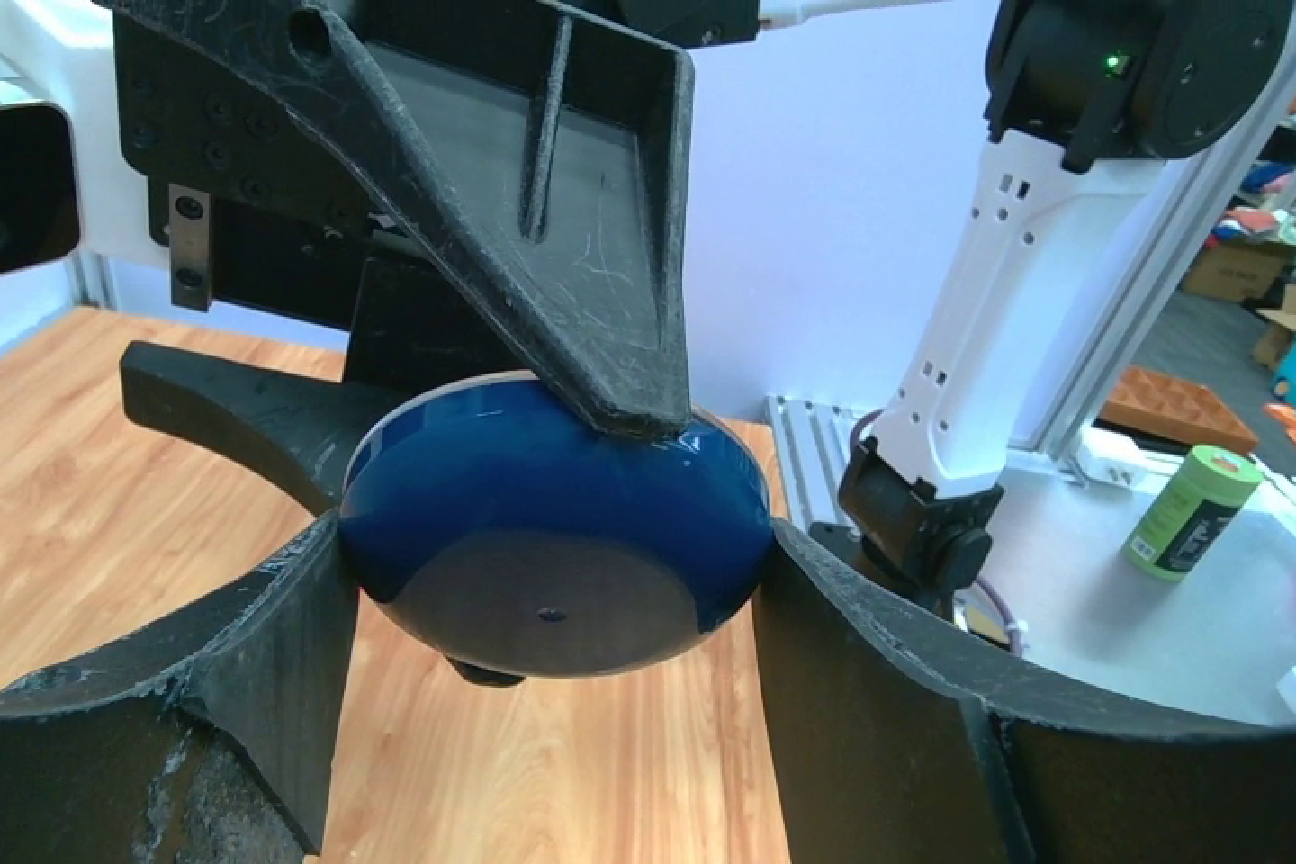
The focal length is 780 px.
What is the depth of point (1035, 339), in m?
0.41
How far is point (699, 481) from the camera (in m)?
0.11
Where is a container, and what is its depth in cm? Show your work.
Location: (1215, 481)
Edge pixels: (1149, 573), (1235, 453)
Size in pixels = √((1235 - 1149)² + (573 - 453)²) = 148 px
Physical size ≈ 11.6 cm
Distance from the camera = focal length · physical size / size in pixels = 780 · 11.6 / 148 = 61.1 cm
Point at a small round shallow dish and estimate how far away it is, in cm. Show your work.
Location: (558, 548)
Edge pixels: (347, 485), (756, 577)
Size in pixels = √((756 - 347)² + (577 - 485)²) = 419 px
Physical size ≈ 6.6 cm
Distance from the camera = focal length · physical size / size in pixels = 780 · 6.6 / 419 = 12.3 cm
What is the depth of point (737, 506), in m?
0.12
